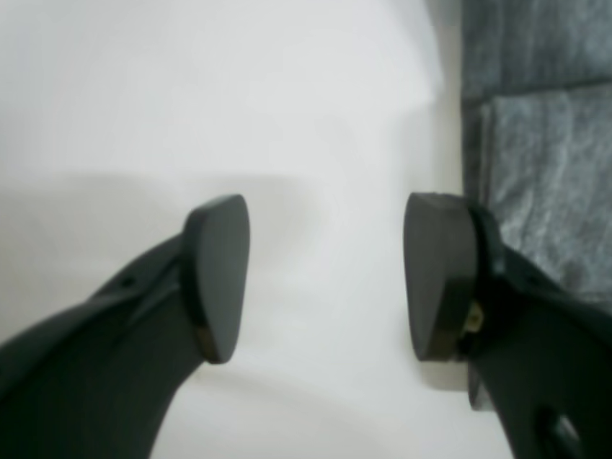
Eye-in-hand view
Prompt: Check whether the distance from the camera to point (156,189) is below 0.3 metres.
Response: yes

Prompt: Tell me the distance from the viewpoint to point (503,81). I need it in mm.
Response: 123 millimetres

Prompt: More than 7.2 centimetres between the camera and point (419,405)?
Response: yes

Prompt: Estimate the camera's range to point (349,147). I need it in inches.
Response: 6.2 inches

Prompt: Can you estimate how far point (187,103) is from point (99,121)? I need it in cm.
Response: 5.2 centimetres

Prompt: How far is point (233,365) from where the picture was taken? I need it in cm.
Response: 20.3 centimetres

